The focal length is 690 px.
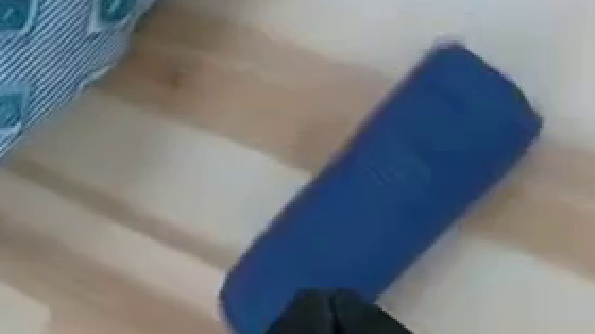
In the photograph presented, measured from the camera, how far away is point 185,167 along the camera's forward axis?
0.814ft

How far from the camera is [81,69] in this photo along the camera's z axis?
0.671 feet

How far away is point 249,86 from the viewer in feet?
0.789

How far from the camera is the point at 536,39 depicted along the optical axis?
0.697ft

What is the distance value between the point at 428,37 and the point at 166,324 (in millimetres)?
136

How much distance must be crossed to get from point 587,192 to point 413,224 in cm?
5.6

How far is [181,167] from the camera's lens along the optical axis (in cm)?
24.8

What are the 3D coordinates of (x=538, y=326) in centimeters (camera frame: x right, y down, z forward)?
(7.3, 4.8, 21.2)

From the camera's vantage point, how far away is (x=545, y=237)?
0.211 meters

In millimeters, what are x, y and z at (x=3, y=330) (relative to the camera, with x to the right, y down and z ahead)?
(-121, 67, 275)

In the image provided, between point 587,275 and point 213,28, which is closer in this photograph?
point 587,275

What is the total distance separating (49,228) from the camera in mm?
267

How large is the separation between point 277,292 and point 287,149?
0.182ft

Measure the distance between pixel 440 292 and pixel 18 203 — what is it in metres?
0.167

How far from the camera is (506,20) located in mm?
215

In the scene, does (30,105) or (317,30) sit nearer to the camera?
(30,105)

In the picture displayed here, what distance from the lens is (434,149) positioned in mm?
187

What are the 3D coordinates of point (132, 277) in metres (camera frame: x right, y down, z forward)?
(-0.062, 0.041, 0.256)

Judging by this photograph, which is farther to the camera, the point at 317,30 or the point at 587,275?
the point at 317,30

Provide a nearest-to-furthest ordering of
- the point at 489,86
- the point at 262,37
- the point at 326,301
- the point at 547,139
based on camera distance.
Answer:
1. the point at 326,301
2. the point at 489,86
3. the point at 547,139
4. the point at 262,37

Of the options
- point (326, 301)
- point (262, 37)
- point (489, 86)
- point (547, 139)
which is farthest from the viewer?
point (262, 37)

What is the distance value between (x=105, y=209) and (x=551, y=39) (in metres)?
0.164

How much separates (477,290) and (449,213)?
0.126 feet
